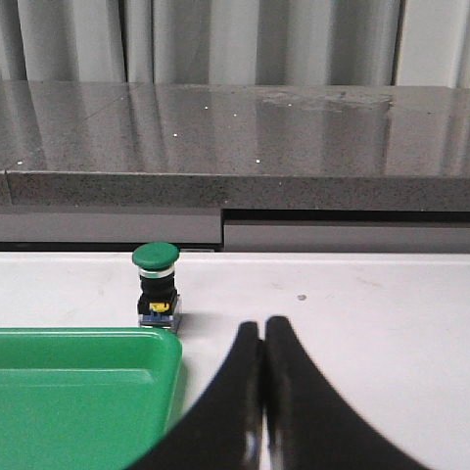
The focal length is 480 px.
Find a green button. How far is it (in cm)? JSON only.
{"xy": [157, 255], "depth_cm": 39.8}
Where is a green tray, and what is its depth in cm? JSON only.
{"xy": [65, 399], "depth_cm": 35.7}
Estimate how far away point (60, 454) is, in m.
0.31
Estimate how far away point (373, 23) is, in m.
1.04
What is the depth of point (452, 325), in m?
0.44
